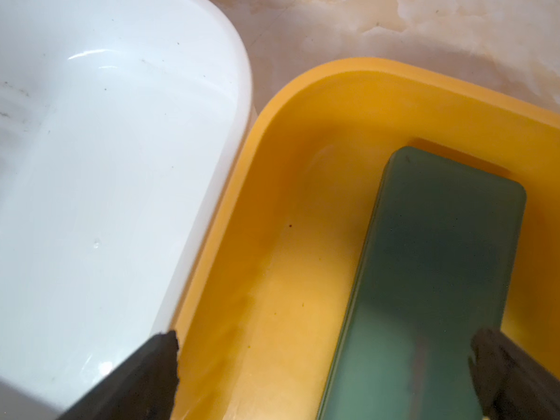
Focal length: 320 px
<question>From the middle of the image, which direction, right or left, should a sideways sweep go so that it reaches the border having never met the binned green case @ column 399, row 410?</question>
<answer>left</answer>
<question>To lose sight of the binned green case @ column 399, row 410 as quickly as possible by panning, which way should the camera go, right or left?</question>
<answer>left</answer>
